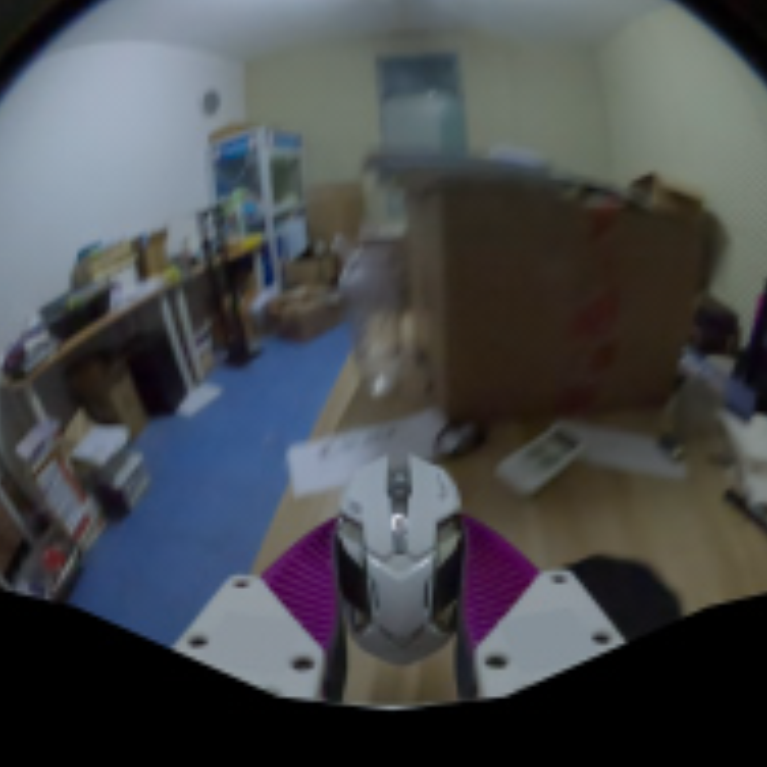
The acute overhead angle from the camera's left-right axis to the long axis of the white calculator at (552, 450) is 33°.
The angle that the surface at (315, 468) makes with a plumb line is 88°.
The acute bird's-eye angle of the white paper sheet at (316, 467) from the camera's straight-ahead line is 71°.
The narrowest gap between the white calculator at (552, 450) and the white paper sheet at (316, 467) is 9.6 cm.
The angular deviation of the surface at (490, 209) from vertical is 3°.
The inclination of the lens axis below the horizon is 30°.
